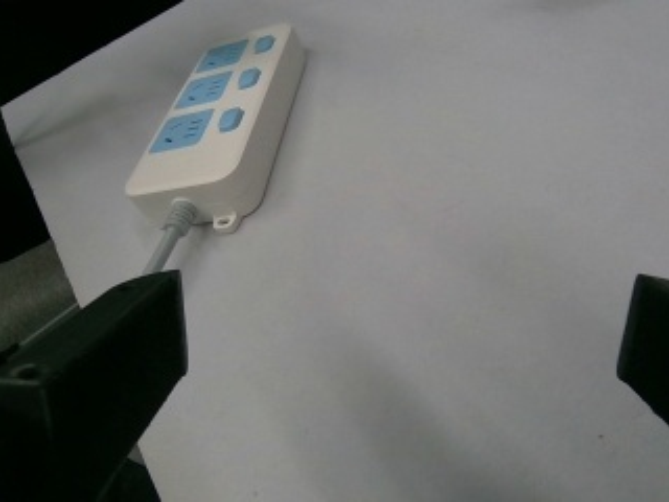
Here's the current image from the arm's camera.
distance camera to the point at (97, 226):
0.292 m
camera-to-point at (323, 321) distance:
0.186 m
nearer item, the point at (657, 469) vs the point at (404, 341):
the point at (657, 469)
the point at (130, 245) observed depth:
0.267 m
the point at (573, 346) depth from viewpoint:
0.145 m
the point at (586, 170) depth value:
0.186 m
